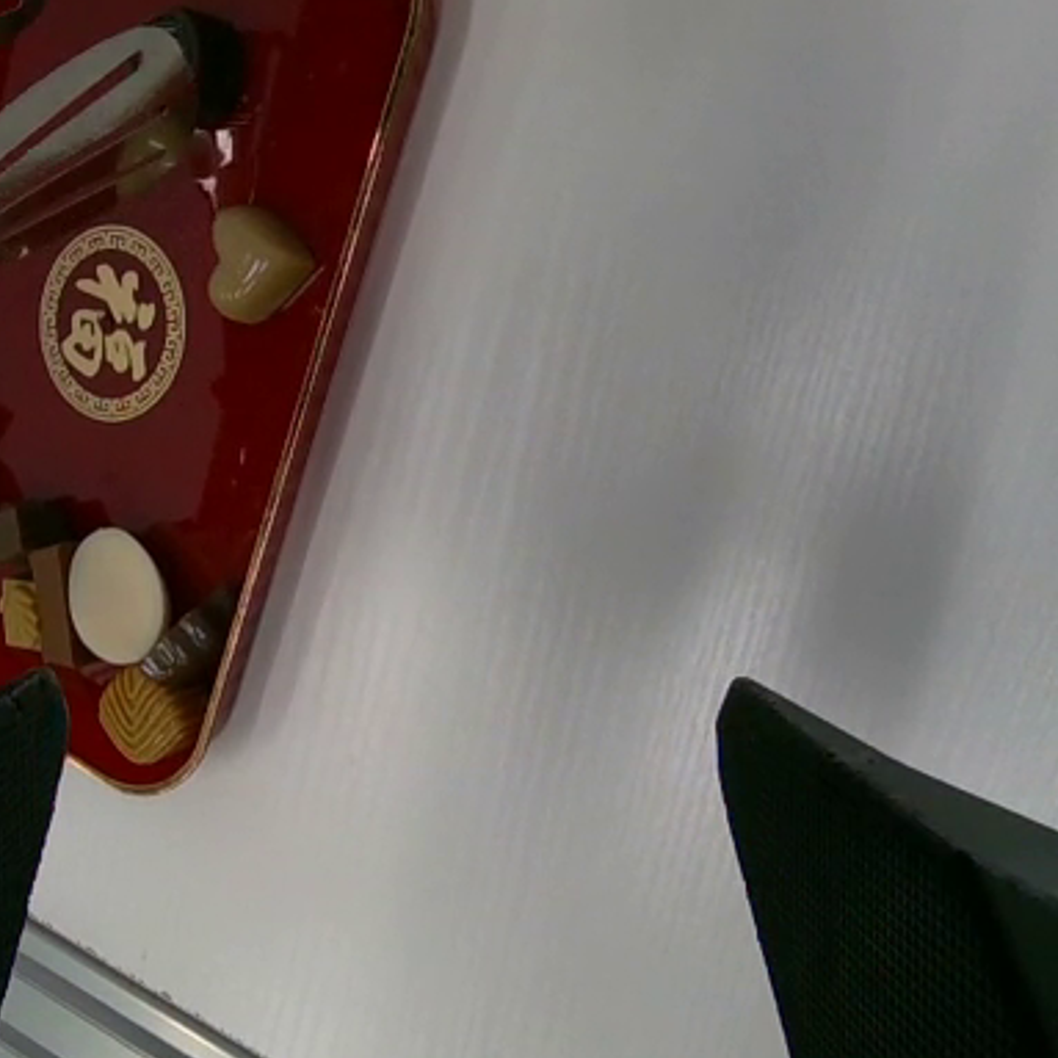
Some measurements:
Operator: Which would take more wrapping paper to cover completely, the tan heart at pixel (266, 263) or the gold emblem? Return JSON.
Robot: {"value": "the gold emblem"}
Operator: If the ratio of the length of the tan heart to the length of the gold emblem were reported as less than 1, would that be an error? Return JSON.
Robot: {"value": "no"}
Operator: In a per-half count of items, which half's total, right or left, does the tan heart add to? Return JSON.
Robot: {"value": "left"}
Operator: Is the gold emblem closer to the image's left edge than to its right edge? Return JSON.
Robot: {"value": "yes"}
